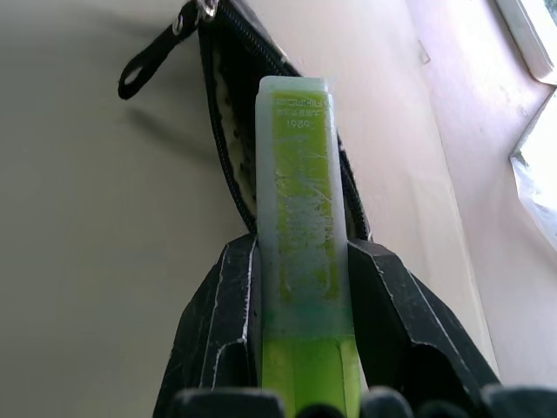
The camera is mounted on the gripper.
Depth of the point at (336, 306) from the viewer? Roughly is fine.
85 millimeters from the camera.

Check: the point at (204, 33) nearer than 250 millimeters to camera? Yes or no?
Yes

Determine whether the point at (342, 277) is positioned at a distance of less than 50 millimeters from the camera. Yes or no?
No

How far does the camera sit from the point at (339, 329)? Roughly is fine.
Looks like 84 millimeters.

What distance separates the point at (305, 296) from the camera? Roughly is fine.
The depth is 85 millimeters.

